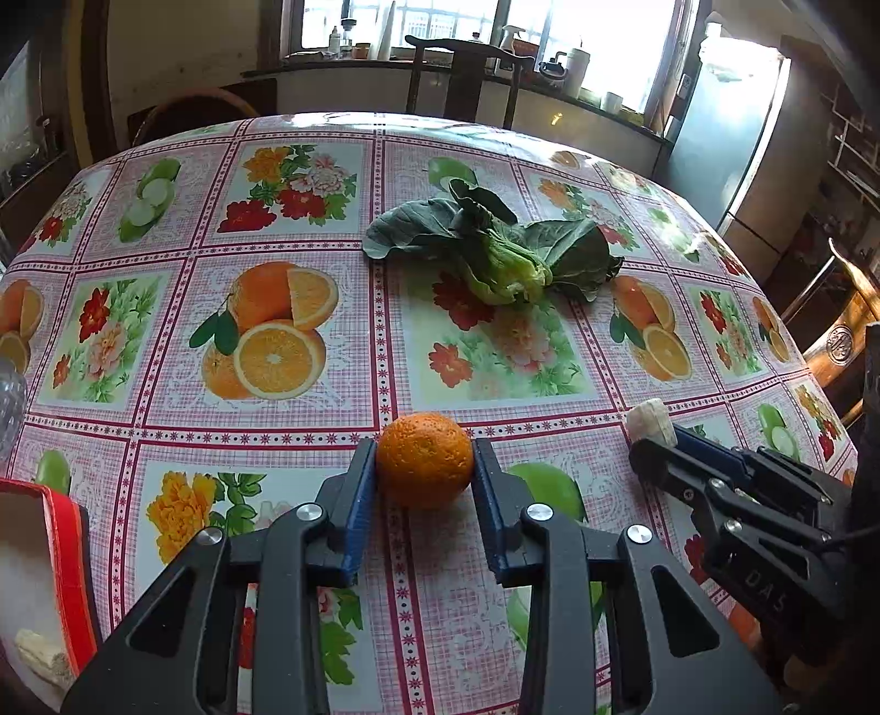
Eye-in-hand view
Query: Seen from the camera, does the bok choy have to move closer or farther to get over to the orange at (425, 460)?
Result: closer
Query: In terms of width, is the orange at (425, 460) smaller than 2 in? Reply YES or NO.
Result: YES
Query: With respect to the picture, does the orange at (425, 460) head down or up to reach the bok choy?
Result: up
